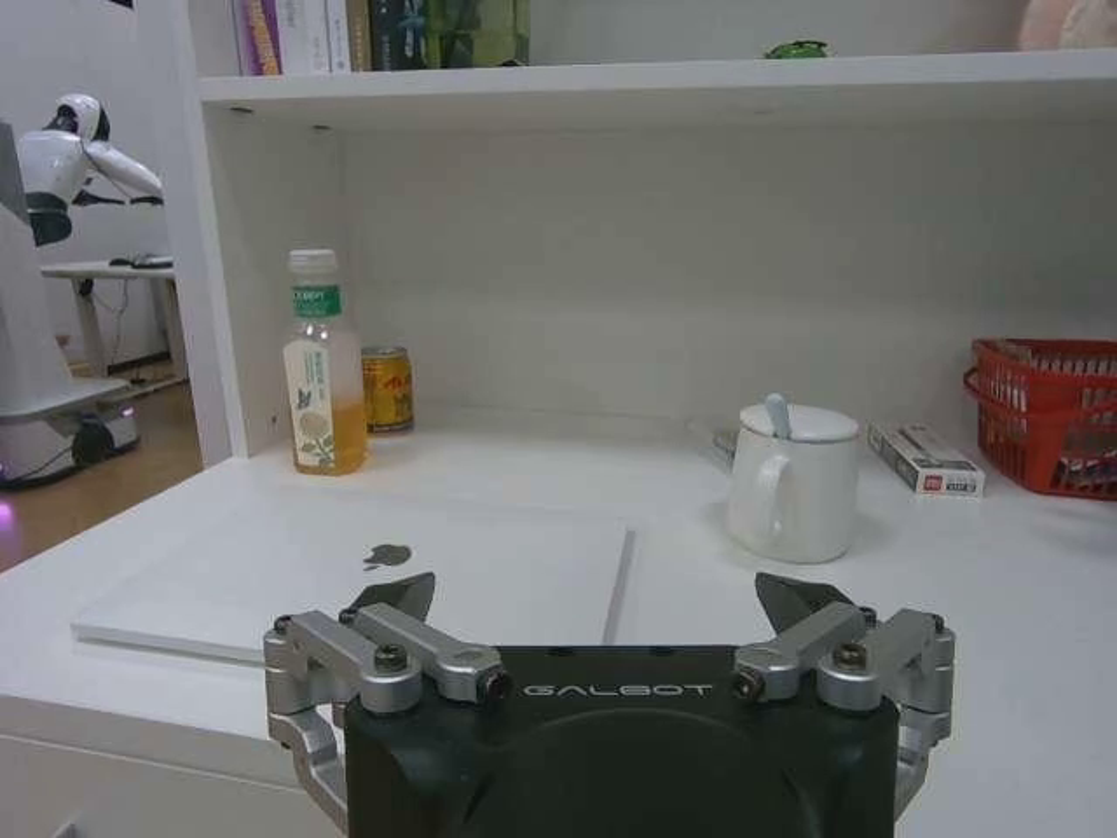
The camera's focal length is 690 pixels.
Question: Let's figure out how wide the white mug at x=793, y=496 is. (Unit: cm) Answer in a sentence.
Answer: A grasp on the white mug at x=793, y=496 requires a jaw opening of about 8.5 centimeters.

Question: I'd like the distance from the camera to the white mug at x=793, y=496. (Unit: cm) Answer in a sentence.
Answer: In camera coordinates, the white mug at x=793, y=496 has a depth of 47.1 centimeters.

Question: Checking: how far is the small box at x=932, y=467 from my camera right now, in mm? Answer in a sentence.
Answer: The z-distance from the camera to the small box at x=932, y=467 is 612 millimeters.

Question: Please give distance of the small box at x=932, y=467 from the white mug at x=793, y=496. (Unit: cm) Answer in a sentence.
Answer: A string stretched from the small box at x=932, y=467 to the white mug at x=793, y=496 would measure 22.3 centimeters.

